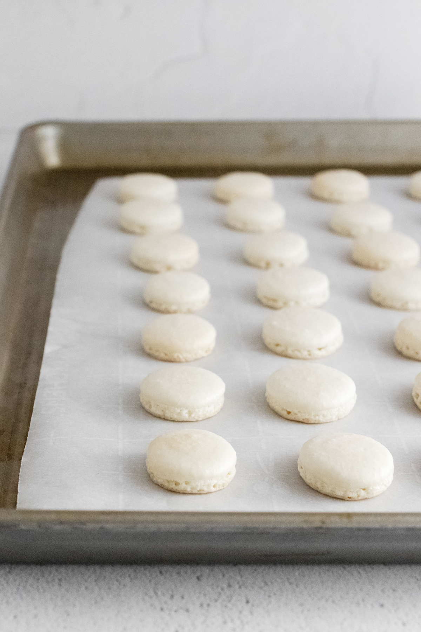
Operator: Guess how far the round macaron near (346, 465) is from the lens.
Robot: 49.0 cm.
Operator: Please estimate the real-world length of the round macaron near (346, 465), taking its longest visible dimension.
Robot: 4.2 cm.
